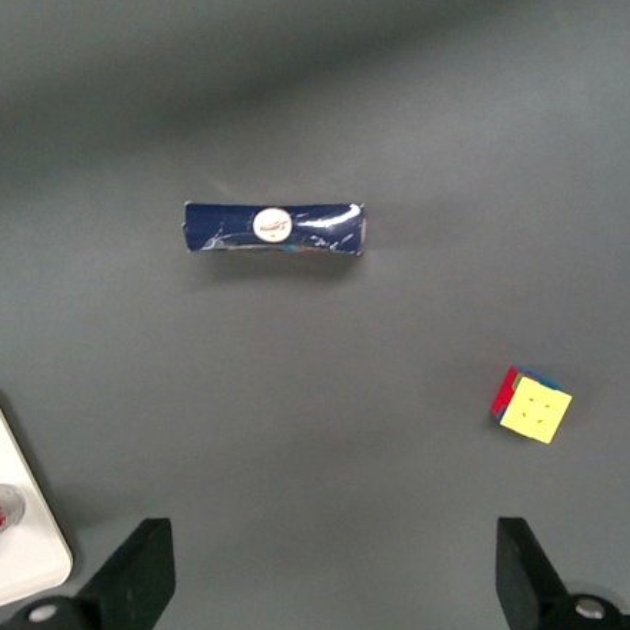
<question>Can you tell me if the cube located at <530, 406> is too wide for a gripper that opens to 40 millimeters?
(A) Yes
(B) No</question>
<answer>A</answer>
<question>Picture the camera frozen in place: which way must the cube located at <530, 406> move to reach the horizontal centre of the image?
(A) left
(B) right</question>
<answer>A</answer>
